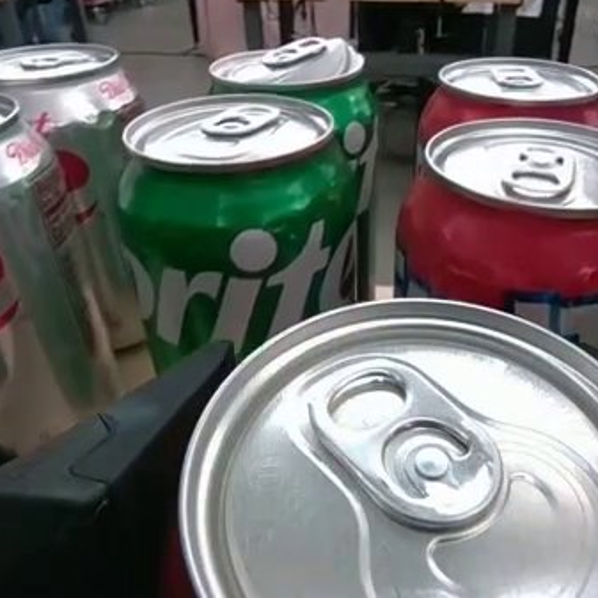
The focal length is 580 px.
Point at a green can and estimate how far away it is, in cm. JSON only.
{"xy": [238, 199], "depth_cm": 13.3}
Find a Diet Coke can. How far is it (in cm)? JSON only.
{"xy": [64, 80], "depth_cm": 19.9}
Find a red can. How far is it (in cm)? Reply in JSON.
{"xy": [533, 233], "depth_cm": 11.8}
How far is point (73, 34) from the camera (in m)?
3.00
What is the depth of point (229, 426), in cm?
7.3
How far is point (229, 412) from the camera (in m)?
0.07
